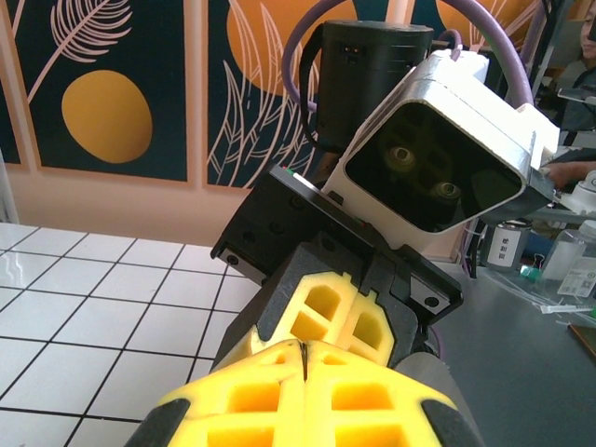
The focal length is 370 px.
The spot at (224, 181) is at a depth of 774 millimeters.
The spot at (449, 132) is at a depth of 102 millimeters.
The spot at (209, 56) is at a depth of 669 millimeters.
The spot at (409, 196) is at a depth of 131 millimeters.
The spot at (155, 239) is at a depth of 823 millimeters.
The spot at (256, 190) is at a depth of 143 millimeters.
